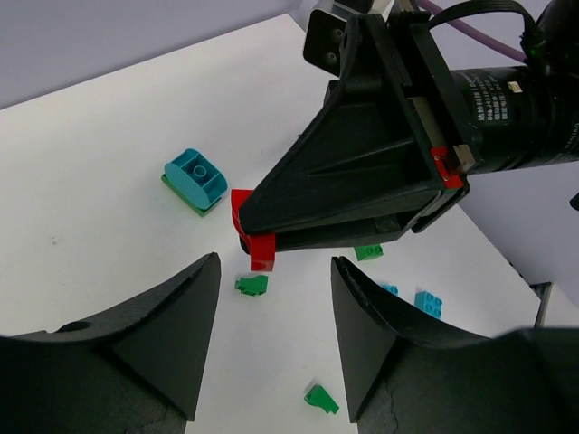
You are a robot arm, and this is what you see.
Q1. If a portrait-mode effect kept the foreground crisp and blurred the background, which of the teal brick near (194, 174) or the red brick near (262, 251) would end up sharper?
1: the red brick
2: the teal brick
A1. 1: the red brick

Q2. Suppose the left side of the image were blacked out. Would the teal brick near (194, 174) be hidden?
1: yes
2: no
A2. 1: yes

